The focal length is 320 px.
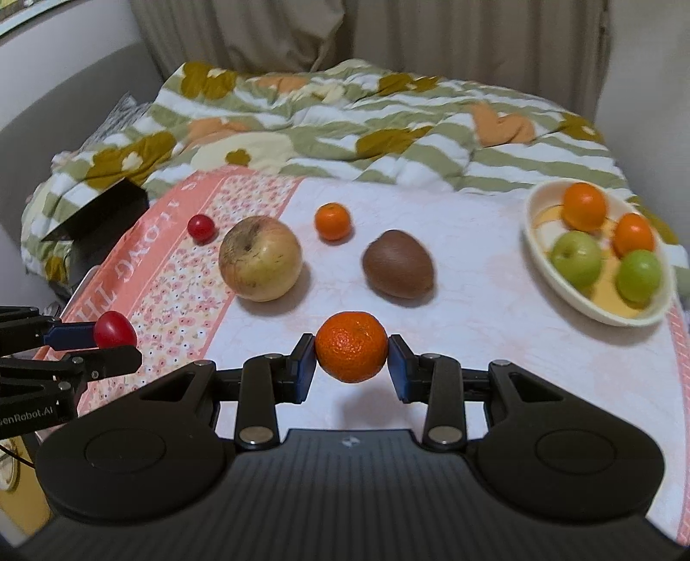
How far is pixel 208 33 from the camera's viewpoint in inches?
43.27

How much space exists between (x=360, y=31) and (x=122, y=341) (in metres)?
1.409

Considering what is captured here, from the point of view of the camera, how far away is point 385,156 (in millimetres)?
668

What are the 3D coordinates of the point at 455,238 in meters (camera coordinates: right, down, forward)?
(0.105, -0.030, 0.308)

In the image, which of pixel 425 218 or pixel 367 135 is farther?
pixel 367 135

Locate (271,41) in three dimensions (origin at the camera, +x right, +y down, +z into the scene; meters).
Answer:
(-0.335, -0.975, 1.103)

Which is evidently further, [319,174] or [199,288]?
[319,174]

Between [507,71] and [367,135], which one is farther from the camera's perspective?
[507,71]

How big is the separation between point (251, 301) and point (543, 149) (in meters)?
0.842

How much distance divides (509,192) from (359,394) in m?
0.558

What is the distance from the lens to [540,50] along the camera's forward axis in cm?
95.0

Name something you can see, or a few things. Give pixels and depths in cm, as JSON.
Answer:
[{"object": "mandarin", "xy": [352, 346], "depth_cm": 12.6}, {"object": "dish", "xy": [556, 276], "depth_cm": 22.6}]

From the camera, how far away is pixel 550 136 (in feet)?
2.496

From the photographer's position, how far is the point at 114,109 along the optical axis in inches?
40.08

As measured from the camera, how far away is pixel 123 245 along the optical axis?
1.038 ft

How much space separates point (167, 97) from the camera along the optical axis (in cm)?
92.1

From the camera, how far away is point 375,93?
99.4 centimetres

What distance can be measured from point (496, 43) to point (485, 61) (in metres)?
0.101
